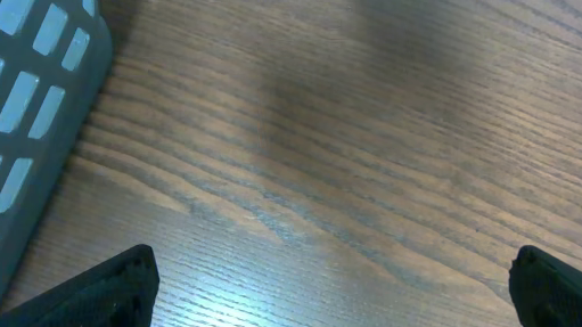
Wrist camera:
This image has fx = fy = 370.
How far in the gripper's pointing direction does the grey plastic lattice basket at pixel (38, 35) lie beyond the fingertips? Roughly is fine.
87 mm
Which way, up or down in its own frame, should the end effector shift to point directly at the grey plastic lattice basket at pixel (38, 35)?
Up
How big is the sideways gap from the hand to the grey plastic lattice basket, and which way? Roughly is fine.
Left: 124 mm
